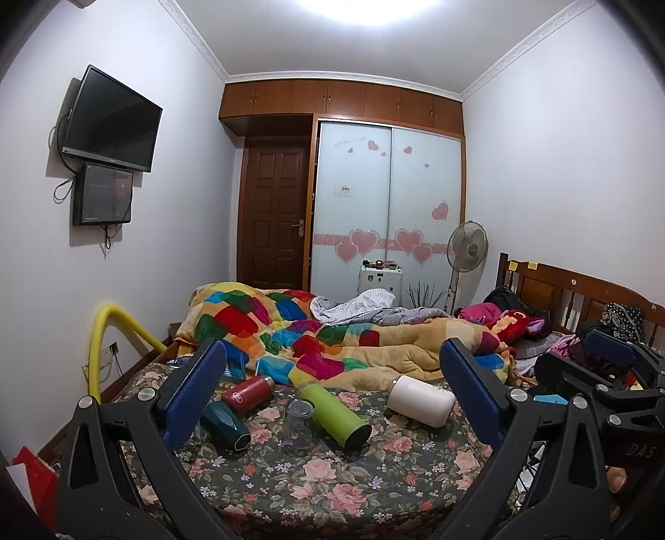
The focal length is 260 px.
The point at column 329, row 261 has a depth from the camera of 246 centimetres.
The estimated depth of the point at column 317, row 311 from the camera is 129 centimetres.
Along the camera's viewing axis, the point at column 377, row 246 is 243 centimetres out.
The camera sees the point at column 392, row 267 at a depth of 220 centimetres.
The point at column 332, row 433 sits 40 centimetres from the camera.
The depth of the point at column 197, row 342 is 88 centimetres.
